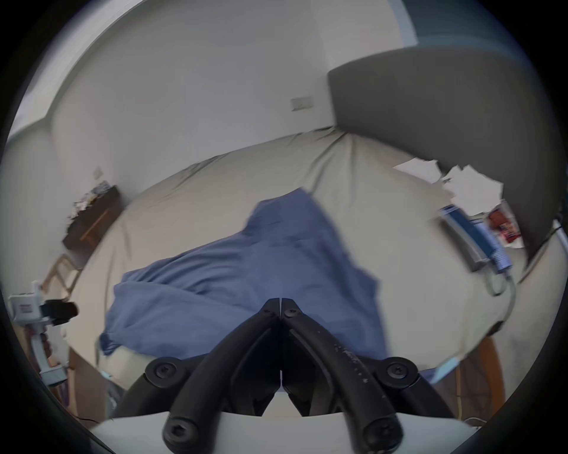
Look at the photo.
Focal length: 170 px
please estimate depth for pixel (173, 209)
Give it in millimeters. It's 681 mm away.
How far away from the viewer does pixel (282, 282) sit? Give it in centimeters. It's about 27.8 cm away.
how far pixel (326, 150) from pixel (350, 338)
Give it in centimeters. Roughly 79.3 cm in a straight line.
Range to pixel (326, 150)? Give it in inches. Estimated at 29.9 in.
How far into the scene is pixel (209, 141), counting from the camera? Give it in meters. It's 1.160 m away.
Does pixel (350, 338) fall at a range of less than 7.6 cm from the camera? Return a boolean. False
